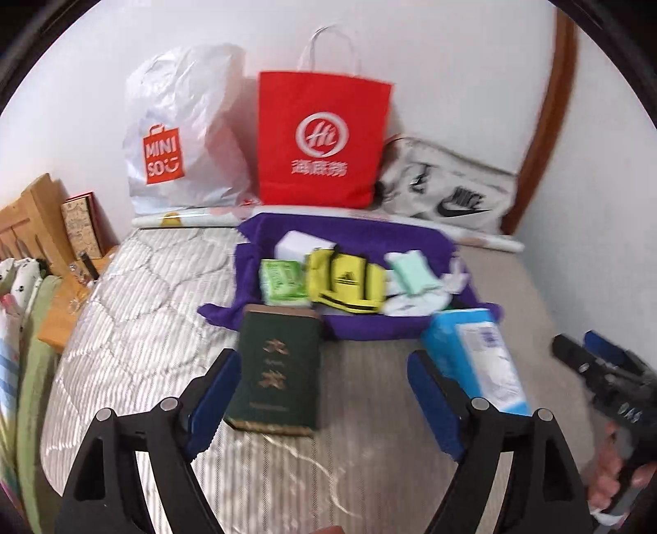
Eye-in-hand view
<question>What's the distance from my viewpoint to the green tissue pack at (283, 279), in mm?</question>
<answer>295 mm</answer>
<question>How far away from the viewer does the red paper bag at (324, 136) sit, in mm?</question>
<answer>386 mm</answer>
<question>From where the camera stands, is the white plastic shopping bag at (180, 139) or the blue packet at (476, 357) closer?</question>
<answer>The blue packet</answer>
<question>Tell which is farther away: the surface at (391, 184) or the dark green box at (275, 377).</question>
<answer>The surface at (391, 184)</answer>
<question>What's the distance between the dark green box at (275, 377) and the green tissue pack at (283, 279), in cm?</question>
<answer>12.6 cm</answer>
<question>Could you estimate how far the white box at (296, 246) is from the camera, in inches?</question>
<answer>14.2 in</answer>
